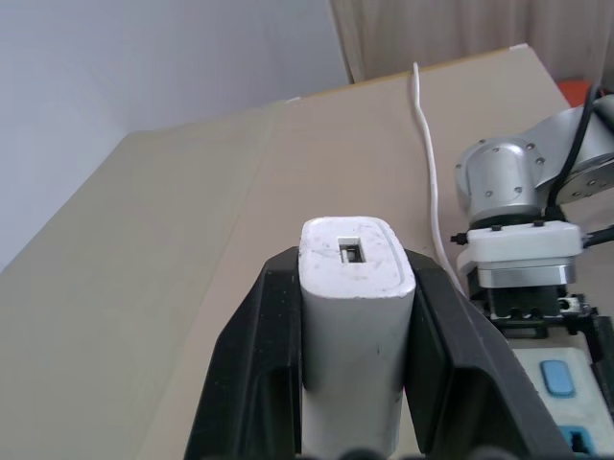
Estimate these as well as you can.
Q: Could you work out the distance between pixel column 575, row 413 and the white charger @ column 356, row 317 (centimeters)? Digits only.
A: 19.8
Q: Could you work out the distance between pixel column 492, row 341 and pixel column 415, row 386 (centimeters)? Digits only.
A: 1.7
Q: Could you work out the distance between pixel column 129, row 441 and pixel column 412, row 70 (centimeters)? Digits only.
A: 67.5
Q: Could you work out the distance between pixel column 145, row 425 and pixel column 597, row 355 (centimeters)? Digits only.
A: 33.4
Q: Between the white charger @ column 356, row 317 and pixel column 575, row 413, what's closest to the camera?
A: white charger @ column 356, row 317
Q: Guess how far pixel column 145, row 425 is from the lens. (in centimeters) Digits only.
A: 31.7
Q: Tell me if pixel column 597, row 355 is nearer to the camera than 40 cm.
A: Yes.
